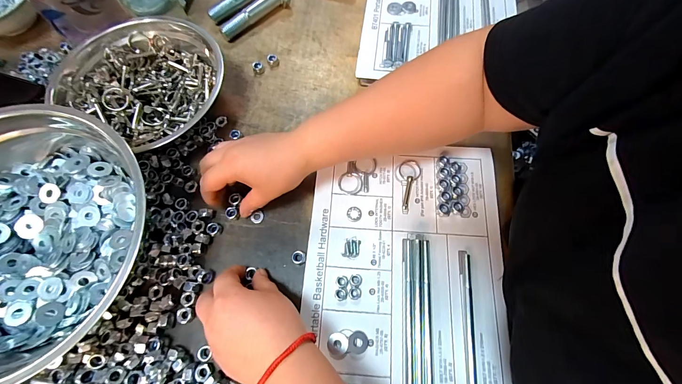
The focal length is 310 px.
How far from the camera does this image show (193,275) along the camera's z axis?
350 mm

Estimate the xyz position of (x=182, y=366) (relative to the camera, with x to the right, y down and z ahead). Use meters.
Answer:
(-0.161, 0.177, 0.311)

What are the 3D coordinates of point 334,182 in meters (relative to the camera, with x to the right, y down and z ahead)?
(-0.008, -0.012, 0.392)

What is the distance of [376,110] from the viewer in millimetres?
307

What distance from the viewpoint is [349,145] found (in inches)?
12.65

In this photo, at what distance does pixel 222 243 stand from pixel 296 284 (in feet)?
0.344

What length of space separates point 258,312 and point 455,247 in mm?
230

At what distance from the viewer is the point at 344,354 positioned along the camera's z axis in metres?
0.320

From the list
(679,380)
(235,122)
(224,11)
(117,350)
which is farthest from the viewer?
(224,11)

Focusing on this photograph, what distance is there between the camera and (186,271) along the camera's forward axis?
35.0 cm

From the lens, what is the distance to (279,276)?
35.4 centimetres

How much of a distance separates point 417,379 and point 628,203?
0.800 feet

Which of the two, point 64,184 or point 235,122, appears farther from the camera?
point 235,122

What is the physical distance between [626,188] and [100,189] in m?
0.454

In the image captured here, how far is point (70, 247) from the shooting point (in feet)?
1.033

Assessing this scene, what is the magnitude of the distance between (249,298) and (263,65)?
350 millimetres

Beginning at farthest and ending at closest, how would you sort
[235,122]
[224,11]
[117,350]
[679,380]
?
[224,11] > [235,122] > [117,350] > [679,380]

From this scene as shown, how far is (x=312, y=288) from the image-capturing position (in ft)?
1.136

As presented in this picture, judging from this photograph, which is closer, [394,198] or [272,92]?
[394,198]

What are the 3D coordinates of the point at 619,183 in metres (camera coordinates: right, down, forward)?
(0.168, -0.005, 0.185)

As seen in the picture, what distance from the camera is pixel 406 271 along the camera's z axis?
1.151 ft

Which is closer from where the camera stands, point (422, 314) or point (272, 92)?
point (422, 314)

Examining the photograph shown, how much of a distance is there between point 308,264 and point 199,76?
292mm
